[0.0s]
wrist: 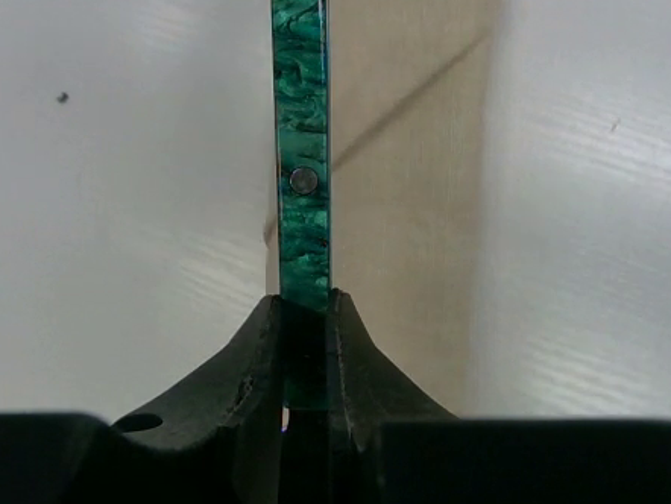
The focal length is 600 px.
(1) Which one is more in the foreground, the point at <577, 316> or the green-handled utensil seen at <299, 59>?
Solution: green-handled utensil seen at <299, 59>
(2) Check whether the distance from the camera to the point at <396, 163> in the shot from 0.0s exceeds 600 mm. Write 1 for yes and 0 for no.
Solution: 0
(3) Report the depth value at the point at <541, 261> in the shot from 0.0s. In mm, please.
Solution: 250
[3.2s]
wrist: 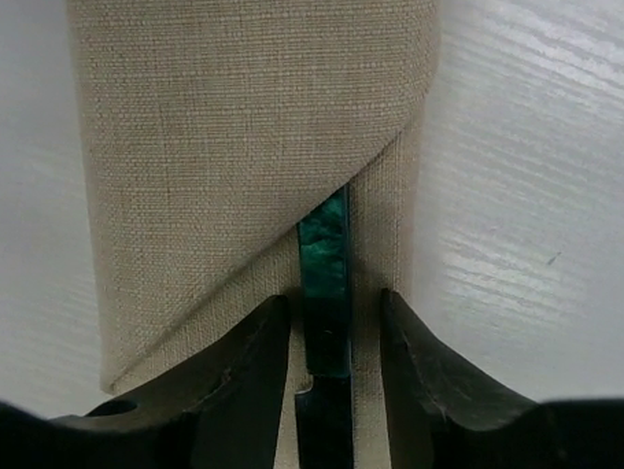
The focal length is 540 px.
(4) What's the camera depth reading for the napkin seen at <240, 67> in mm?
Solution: 125
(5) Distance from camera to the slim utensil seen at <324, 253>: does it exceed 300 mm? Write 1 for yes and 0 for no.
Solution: 0
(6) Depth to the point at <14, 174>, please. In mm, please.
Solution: 161
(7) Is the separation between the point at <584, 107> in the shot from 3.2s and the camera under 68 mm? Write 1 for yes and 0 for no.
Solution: 0
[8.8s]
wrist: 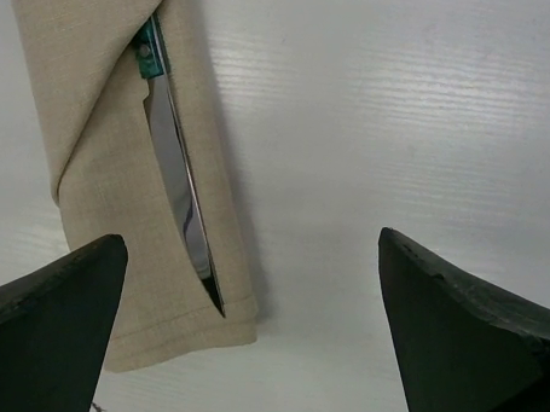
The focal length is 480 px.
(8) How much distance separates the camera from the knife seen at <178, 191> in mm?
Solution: 231
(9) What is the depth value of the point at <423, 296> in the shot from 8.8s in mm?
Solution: 110
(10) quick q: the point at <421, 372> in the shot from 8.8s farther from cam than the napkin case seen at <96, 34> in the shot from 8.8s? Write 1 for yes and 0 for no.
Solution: 0
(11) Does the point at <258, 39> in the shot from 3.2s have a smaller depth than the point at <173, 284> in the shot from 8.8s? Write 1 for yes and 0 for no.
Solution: 1
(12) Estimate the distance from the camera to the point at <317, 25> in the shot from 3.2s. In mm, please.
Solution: 123
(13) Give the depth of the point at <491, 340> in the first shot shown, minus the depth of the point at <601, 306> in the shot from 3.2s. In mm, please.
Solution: 101
